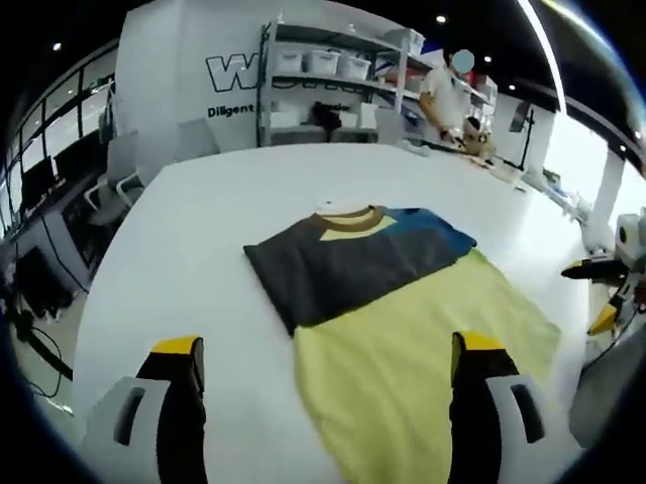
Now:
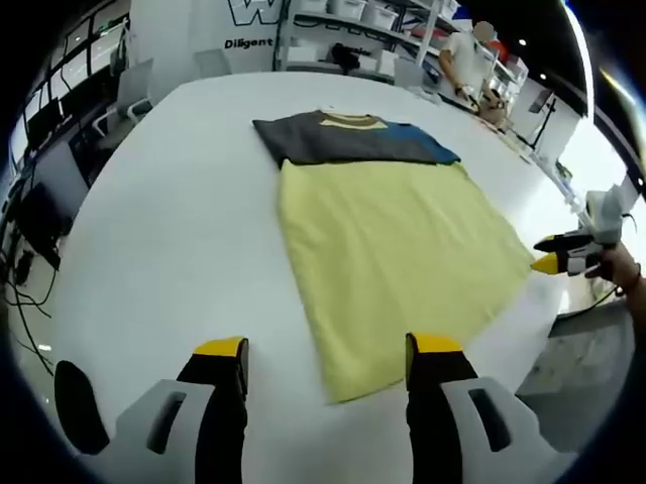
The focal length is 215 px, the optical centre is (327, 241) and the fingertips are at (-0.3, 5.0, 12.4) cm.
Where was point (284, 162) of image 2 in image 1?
[295, 330]
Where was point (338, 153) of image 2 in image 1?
[354, 292]
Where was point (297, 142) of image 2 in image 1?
[303, 285]
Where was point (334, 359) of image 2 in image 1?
out of view
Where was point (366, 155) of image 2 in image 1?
[385, 284]
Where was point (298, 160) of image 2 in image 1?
[310, 320]
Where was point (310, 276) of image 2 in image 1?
[349, 459]
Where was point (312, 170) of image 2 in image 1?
[328, 327]
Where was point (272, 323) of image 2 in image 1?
out of view
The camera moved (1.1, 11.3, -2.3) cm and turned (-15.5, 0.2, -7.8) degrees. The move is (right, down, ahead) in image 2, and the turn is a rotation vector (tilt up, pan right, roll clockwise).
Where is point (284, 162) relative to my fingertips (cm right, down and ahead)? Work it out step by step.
Match in image 1: (295, 330)
Lens distortion: too large to triangulate
Estimated depth ≈ 23.6 cm
Right of the camera ≈ -5.1 cm
Down from the camera ≈ -9.3 cm
Offset = (right, down, depth) - fingertips = (-5.1, -9.3, 23.6) - (-0.3, 5.0, 12.4) = (-4.8, -14.3, 11.2) cm
Between the fingers? no
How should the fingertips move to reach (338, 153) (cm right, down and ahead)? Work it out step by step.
Match in image 1: (354, 292)
Lens distortion: too large to triangulate
Estimated depth ≈ 26.9 cm
Right of the camera ≈ 1.5 cm
Down from the camera ≈ -11.7 cm
Offset = (right, down, depth) - fingertips = (1.5, -11.7, 26.9) - (-0.3, 5.0, 12.4) = (1.8, -16.7, 14.5) cm
Between the fingers? no
